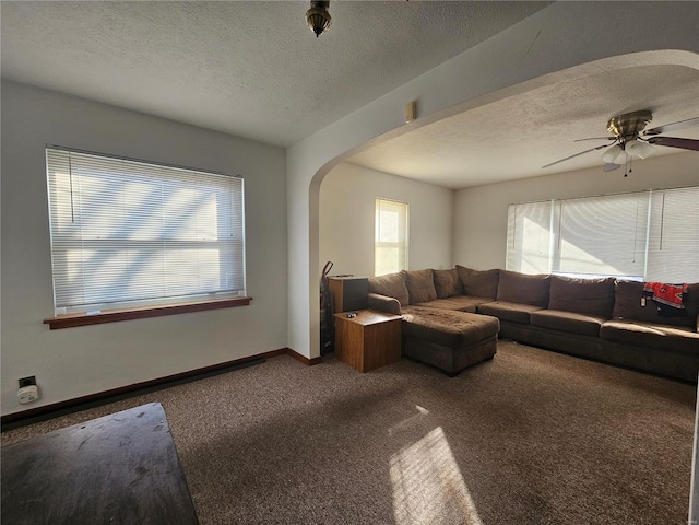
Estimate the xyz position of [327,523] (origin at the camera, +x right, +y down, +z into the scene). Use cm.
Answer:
(-11, 125, 135)

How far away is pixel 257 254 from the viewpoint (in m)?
3.24

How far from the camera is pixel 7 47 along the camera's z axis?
1.65 metres

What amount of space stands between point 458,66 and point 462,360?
259cm

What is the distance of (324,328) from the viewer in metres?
3.55

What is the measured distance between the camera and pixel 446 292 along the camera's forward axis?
487 centimetres

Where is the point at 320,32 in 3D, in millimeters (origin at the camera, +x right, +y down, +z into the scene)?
(-134, -1067, 1308)

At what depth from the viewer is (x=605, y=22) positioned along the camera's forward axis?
1234 millimetres

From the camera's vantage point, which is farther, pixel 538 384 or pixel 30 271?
pixel 538 384

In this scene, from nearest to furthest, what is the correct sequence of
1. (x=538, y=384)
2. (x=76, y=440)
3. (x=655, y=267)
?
(x=76, y=440)
(x=538, y=384)
(x=655, y=267)

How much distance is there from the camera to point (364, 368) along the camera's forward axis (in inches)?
117

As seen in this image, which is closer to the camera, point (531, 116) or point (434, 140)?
point (531, 116)

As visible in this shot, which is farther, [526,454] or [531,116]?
[531,116]

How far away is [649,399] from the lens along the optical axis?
2.45 m

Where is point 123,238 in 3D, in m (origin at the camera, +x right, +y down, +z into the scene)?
(-1.97, -0.21, 2.46)

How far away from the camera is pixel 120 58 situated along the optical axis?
1764 millimetres

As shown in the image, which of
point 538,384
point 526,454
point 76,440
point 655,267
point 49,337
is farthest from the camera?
point 655,267

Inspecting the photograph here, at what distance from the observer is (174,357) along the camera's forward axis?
2.74 m

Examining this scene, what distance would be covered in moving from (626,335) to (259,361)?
407 centimetres

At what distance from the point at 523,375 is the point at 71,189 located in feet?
14.6

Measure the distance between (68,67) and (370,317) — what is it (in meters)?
3.17

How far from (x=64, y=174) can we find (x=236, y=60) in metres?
1.69

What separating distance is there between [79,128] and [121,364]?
1.99 metres
